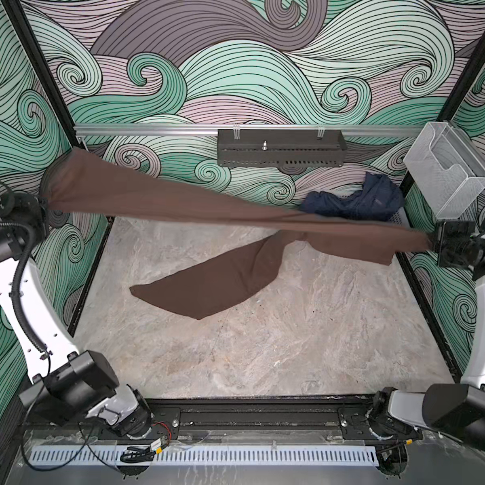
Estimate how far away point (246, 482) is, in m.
0.679
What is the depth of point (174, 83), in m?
0.886
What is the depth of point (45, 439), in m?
0.726
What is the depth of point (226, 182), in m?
1.182
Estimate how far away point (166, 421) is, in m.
0.744
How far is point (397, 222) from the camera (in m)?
1.129
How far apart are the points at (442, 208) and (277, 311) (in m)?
0.570
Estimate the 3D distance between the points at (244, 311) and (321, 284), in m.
0.293
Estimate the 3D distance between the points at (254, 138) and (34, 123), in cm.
64.8
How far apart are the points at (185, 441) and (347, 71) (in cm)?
111.2
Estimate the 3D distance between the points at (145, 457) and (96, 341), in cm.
35.0
